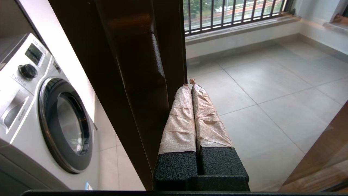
Q1. What's the depth to point (260, 121)? Roughly is fine.
A1. 4 ft

Q2. whats closer to the camera point (15, 68) or point (325, 9)
A2. Point (15, 68)

Q3. Which is the more faraway one, point (54, 156) or point (219, 71)?
A3. Point (219, 71)

Q4. what's the real distance point (54, 156) to point (15, 68)
Roughly is fine.
A4. 1 ft

